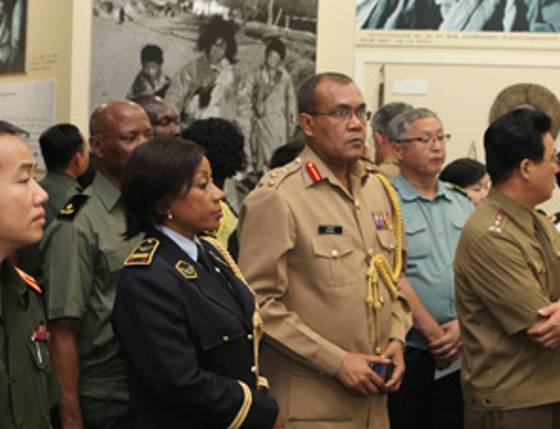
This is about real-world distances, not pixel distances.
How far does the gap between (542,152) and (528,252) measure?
1.07 ft

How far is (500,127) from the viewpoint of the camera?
309 centimetres

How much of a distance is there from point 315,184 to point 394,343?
22.3 inches

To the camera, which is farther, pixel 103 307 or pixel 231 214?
pixel 231 214

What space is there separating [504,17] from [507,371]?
12.4 feet

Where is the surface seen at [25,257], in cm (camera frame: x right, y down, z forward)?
(-88, 15, 350)

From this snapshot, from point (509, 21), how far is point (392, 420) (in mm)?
3366

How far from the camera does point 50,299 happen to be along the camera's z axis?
10.4 ft

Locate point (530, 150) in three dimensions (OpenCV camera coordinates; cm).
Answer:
(80, -21, 304)

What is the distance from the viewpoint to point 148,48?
5926 mm

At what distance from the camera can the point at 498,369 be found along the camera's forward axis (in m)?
3.00

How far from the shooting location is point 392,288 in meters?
3.10

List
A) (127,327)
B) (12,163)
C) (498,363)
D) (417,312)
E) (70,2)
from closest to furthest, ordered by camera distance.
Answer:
(12,163), (127,327), (498,363), (417,312), (70,2)

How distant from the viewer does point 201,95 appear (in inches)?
239

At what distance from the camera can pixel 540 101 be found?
20.2 feet

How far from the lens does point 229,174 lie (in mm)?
4059

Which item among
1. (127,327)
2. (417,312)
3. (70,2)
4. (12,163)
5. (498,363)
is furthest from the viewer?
(70,2)

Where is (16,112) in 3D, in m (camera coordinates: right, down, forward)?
(-1.67, -0.66, 6.41)

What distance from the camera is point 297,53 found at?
20.9ft

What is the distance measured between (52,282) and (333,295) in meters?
0.90

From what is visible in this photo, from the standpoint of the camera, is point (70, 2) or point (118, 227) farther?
point (70, 2)

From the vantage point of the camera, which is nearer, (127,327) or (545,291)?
(127,327)

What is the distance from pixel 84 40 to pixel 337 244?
3317mm
